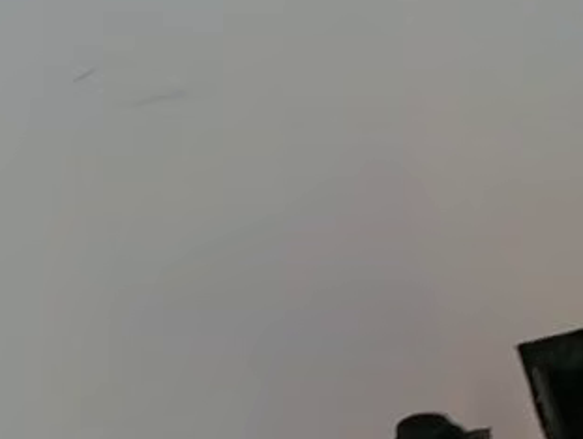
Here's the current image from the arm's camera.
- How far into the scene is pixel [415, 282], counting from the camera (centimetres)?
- about 48.1 cm
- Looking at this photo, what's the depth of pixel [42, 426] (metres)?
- about 0.443 m
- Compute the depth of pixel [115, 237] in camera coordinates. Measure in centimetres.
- about 44.3 cm
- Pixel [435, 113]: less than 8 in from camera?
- no
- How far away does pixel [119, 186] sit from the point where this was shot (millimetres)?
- about 442 mm
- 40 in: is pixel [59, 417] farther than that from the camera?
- no
